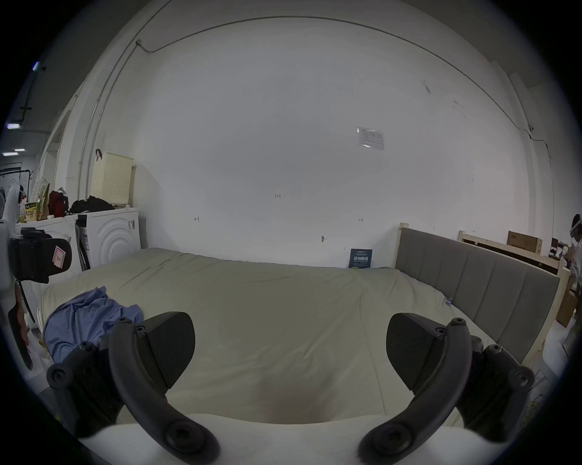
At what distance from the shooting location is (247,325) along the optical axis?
1.640 ft

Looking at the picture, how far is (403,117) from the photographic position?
1039mm

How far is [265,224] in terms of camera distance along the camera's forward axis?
1216 millimetres

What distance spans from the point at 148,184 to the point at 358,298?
185.8cm

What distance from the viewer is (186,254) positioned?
1130 mm

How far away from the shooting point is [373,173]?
1.138 metres

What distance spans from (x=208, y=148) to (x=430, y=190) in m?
1.854

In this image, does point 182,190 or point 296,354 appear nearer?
point 296,354

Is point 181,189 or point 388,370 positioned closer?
point 388,370

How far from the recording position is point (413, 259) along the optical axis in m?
0.900

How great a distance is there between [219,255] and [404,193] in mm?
1529

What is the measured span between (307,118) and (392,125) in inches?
27.60

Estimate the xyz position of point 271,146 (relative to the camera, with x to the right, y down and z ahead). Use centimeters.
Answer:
(-14.1, -62.6, 113.6)

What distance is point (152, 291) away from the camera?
22.59 inches

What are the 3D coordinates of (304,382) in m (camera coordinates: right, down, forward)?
(0.032, 0.352, 0.303)

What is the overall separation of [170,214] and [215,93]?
1.126 meters

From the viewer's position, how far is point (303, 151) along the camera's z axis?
1.136m

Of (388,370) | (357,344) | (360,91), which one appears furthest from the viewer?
(360,91)

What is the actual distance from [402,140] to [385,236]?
81.1 centimetres

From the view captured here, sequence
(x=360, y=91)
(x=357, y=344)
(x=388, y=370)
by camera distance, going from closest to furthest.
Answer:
(x=388, y=370), (x=357, y=344), (x=360, y=91)

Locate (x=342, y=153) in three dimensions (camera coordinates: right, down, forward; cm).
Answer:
(36.7, -57.4, 112.8)

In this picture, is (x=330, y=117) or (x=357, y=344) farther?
(x=330, y=117)

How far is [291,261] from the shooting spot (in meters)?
1.245
